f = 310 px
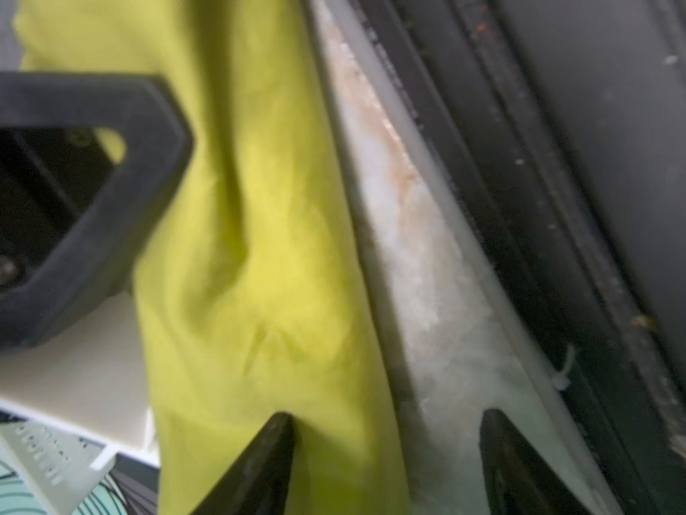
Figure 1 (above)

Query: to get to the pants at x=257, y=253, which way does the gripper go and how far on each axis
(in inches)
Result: Left 1.3in, up 2.0in, forward 0.3in
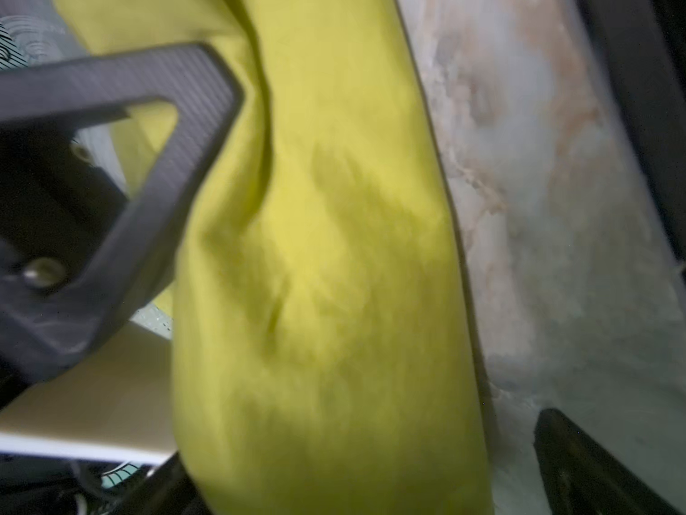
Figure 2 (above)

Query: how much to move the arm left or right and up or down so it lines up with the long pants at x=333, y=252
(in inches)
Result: Left 0.5in, up 2.1in
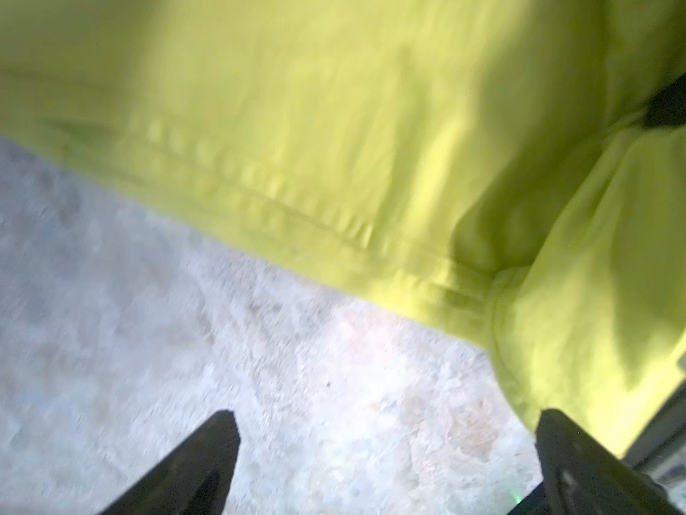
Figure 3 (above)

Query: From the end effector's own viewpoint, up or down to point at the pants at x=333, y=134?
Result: Up
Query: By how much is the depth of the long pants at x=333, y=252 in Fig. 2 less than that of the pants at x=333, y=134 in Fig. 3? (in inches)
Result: 2.5in
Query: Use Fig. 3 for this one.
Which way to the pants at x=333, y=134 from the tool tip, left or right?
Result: Left
